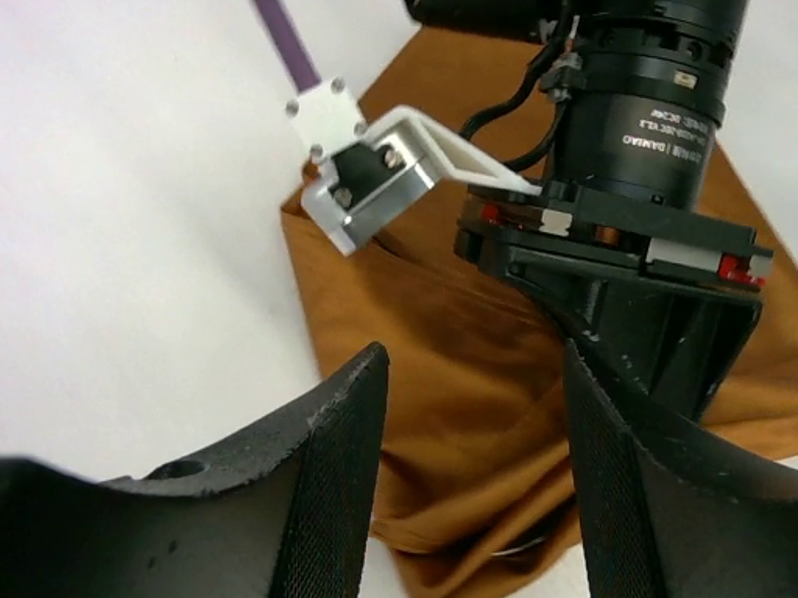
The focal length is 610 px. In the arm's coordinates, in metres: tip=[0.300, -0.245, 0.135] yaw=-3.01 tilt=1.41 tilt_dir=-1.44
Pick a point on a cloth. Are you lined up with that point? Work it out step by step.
Cloth: pixel (476, 516)
Going straight down, the gripper lands at: (468, 468)
Offset right in the picture ~ 0.003 m
Offset up in the picture ~ -0.020 m
Picture right, in the arm's axes = (cos(yaw), sin(yaw)) = (cos(-3.01), sin(-3.01)) = (-0.991, -0.131)
Picture up, in the arm's axes = (-sin(yaw), cos(yaw)) = (0.131, -0.991)
Move = offset right * picture right + offset up * picture up = 0.003 * (-0.991, -0.131) + (-0.020) * (0.131, -0.991) = (-0.006, 0.019) m
New position = tip + move = (0.300, -0.245) + (-0.006, 0.019) = (0.294, -0.226) m
Distance to move = sqrt((-0.006)**2 + 0.019**2) = 0.01992 m
Lined up (within 0.02 m)? 0.01992 < 0.02, so yes
